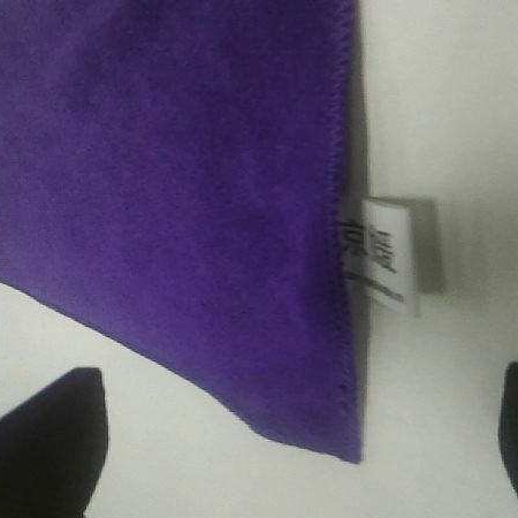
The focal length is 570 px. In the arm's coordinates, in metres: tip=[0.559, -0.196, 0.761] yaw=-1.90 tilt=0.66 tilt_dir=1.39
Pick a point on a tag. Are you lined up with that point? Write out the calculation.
Tag: pixel (386, 254)
Where the gripper would land, going straight down: (350, 366)
Error right in the image ≈ 0.007 m
Error up in the image ≈ 0.031 m
Image right, in the arm's axes = (cos(yaw), sin(yaw)) = (cos(-1.90), sin(-1.90)) = (-0.323, -0.946)
Image up, in the arm's axes = (-sin(yaw), cos(yaw)) = (0.946, -0.323)
Move = error right × image right + error up × image up = 0.007 × (-0.323, -0.946) + 0.031 × (0.946, -0.323) = (0.027, -0.017) m
Target = tip + move = (0.559, -0.196) + (0.027, -0.017) = (0.586, -0.213) m
Distance to move = √(0.027² + (-0.017)²) = 0.032 m
Lined up (within 0.02 m)? 0.032 ≥ 0.02, so no
